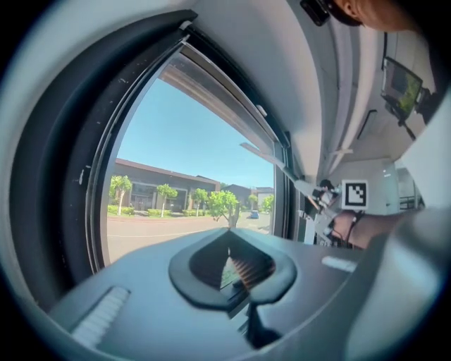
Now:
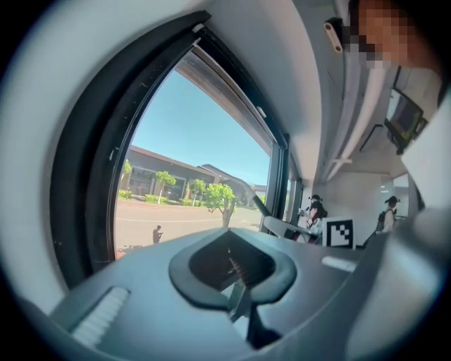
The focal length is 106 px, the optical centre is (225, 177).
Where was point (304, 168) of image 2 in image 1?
[306, 164]
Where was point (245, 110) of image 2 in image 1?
[243, 111]
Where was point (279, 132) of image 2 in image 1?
[280, 130]
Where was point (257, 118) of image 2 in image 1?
[257, 118]
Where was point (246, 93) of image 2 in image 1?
[243, 91]
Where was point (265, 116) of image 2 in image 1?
[266, 115]
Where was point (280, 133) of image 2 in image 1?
[282, 131]
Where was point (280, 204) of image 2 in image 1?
[291, 203]
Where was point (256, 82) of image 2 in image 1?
[251, 81]
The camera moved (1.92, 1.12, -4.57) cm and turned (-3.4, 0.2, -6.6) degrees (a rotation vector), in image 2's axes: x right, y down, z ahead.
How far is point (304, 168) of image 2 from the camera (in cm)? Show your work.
Same point in image 1: (306, 164)
Lens distortion: too large to triangulate
Estimated depth ≈ 126.0 cm
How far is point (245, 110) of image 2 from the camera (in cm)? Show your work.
Same point in image 1: (243, 111)
Lens distortion: too large to triangulate
Estimated depth ≈ 48.3 cm
